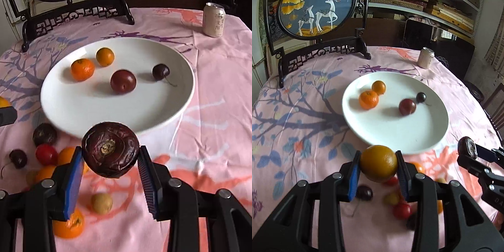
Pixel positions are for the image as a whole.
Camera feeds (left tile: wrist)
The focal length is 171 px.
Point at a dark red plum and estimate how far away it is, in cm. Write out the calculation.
Position in the image: (123, 81)
Opposite edges: (110, 85), (135, 77)
Size in pixels = sqrt((135 - 110)^2 + (85 - 77)^2) = 26 px
True size ≈ 4.0 cm
Depth = focal length * true size / size in pixels = 171 * 4.0 / 26 = 26.3 cm
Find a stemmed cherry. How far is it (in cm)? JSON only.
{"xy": [18, 158], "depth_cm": 20.7}
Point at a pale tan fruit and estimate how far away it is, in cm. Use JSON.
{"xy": [101, 202], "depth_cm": 15.7}
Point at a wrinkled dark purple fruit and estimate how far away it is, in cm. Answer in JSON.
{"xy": [110, 153], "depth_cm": 11.0}
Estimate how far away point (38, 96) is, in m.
0.319
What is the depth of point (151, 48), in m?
0.329
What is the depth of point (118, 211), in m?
0.164
